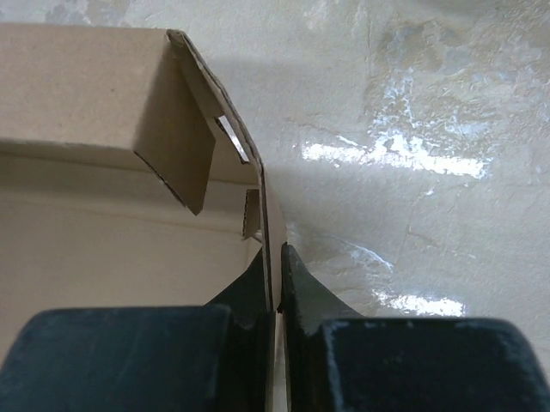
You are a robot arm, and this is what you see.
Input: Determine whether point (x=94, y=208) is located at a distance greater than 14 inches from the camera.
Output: Nope.
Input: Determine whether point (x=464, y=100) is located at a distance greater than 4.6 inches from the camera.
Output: Yep.
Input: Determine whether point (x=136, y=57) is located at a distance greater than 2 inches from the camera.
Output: Yep.
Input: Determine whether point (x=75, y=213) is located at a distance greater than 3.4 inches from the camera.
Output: Yep.
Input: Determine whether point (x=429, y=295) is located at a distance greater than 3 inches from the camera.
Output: Yep.
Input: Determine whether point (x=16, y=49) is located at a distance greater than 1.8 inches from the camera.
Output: Yep.
